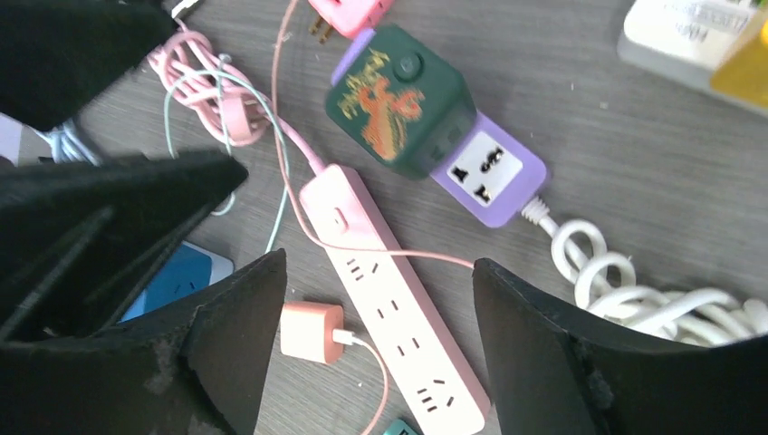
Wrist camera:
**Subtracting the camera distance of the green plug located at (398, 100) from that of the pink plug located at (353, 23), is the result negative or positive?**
Positive

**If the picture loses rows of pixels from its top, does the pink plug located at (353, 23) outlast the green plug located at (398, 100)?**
No

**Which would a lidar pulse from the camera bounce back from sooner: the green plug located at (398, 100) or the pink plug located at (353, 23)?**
The green plug

